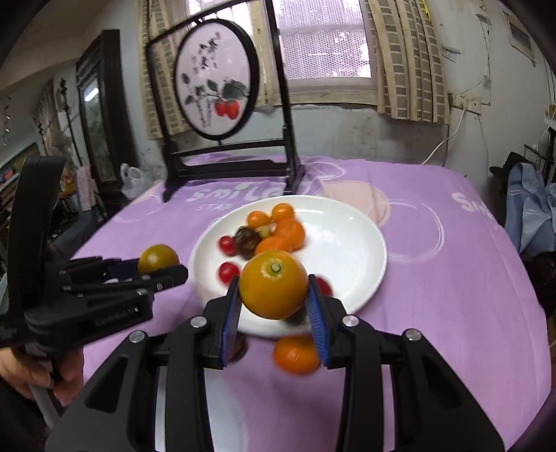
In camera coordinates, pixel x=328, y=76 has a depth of 842 millimeters.
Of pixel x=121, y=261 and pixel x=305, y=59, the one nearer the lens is pixel x=121, y=261.
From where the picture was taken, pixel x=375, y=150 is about 930 millimeters away.
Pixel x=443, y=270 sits 215 millimeters from the camera.
